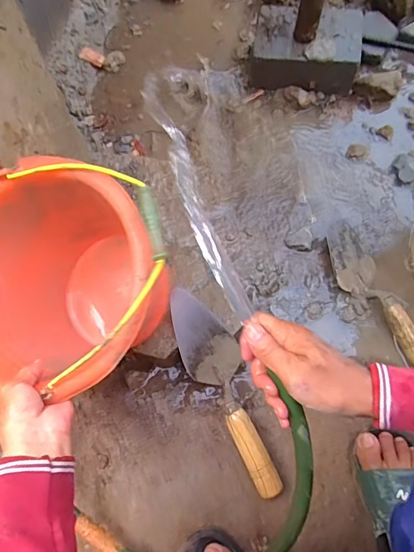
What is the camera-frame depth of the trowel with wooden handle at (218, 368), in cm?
60.9
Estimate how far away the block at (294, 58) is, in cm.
80.7
